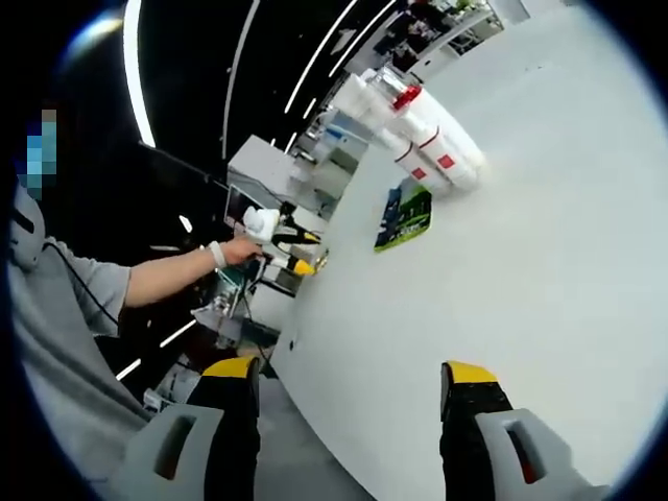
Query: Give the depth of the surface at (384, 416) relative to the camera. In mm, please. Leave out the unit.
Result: 166
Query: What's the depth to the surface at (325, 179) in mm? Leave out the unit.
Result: 3492
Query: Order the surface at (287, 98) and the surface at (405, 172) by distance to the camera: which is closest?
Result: surface at (405, 172)
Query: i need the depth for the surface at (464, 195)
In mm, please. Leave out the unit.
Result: 222
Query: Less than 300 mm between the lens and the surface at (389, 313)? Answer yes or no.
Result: Yes.
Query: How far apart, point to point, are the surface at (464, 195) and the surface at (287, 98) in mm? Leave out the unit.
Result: 5502
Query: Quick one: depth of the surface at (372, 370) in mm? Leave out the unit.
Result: 216
